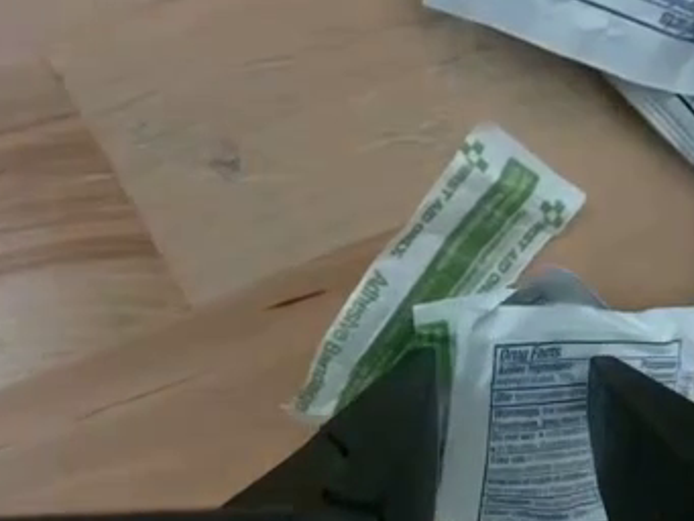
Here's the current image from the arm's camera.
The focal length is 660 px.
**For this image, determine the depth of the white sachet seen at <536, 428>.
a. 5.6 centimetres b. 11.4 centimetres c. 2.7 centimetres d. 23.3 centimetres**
b.

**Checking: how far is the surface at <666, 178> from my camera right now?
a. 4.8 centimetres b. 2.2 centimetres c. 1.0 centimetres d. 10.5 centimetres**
d.

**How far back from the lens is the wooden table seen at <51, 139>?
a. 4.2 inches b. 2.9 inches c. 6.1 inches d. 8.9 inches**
a.

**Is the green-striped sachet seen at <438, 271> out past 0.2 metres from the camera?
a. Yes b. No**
b.

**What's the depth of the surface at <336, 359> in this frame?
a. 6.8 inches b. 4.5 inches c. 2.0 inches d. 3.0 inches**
b.

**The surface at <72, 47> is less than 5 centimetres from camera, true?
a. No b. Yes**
a.

